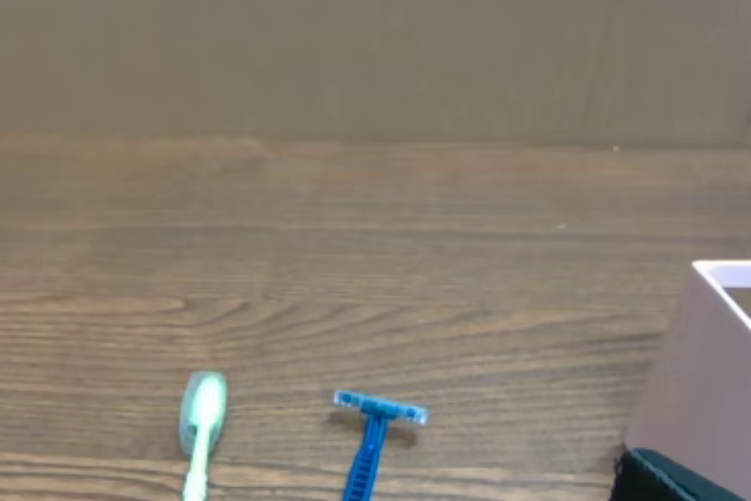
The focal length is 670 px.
the blue razor lateral displacement from the fingertips	right: 0.044 metres
the blue razor along-axis offset from the gripper tips	0.172 metres
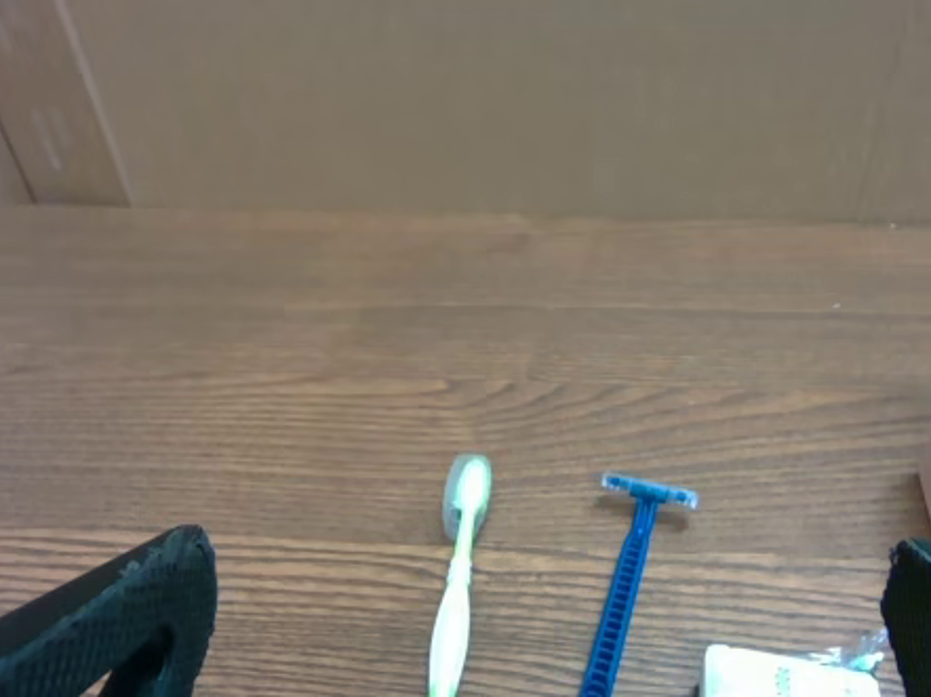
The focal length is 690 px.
the toothbrush handle at x=453, y=613 lateral displacement from the fingertips	left: 0.038 metres
the toothbrush handle at x=453, y=613 along-axis offset from the gripper tips	0.112 metres
